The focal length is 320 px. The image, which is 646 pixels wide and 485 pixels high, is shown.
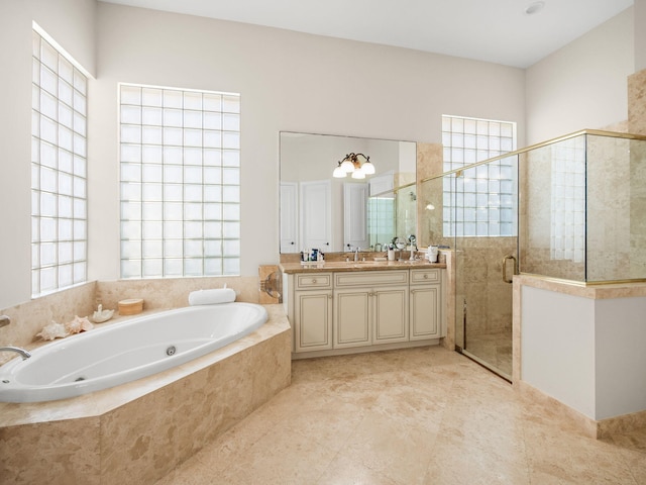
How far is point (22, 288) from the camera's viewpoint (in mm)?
1947

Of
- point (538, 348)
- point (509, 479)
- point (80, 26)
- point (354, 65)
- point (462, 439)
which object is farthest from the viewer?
point (354, 65)

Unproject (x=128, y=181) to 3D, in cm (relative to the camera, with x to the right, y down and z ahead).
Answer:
(-172, -54, 286)

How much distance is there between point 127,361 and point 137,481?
109cm

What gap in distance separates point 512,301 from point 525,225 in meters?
0.58

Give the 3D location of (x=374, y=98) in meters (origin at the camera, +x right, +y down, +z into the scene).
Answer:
(0.54, -1.49, 3.34)

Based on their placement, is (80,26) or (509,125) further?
(509,125)

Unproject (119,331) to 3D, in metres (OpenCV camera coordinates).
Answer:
(-1.43, 0.63, 2.27)

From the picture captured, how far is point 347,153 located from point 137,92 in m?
1.98

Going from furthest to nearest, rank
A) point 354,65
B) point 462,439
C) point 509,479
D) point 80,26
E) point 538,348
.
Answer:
point 354,65, point 80,26, point 538,348, point 462,439, point 509,479

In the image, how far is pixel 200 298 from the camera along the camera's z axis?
2762mm

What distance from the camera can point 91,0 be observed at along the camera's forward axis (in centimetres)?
263

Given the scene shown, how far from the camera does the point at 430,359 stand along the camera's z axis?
2846 mm

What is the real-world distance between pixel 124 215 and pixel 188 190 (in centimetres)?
58

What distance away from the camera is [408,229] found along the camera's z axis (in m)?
3.44

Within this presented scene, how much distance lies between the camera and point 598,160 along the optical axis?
6.12ft

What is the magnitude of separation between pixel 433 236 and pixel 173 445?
278cm

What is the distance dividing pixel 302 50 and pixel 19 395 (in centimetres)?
325

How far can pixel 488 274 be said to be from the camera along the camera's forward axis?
2.88 m

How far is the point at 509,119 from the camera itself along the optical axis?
3.77 metres

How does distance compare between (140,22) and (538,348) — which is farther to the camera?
(140,22)

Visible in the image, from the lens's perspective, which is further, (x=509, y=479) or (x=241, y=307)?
(x=241, y=307)

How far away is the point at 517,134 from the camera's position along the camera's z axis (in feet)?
12.5
